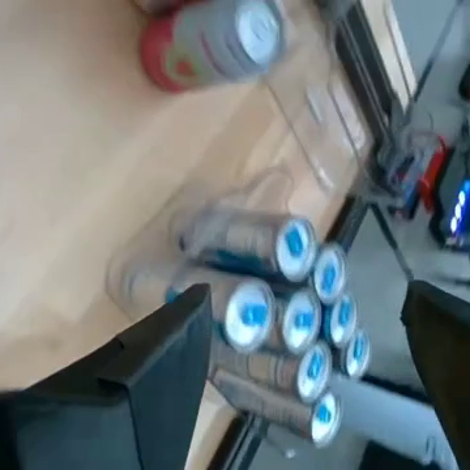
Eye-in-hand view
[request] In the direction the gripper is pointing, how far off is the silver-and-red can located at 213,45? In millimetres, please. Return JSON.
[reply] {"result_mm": 242}
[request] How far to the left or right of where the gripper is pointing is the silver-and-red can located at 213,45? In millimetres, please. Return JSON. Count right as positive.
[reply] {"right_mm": -49}
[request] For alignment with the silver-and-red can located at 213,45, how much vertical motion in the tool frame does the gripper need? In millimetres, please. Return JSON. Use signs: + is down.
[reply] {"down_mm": -75}
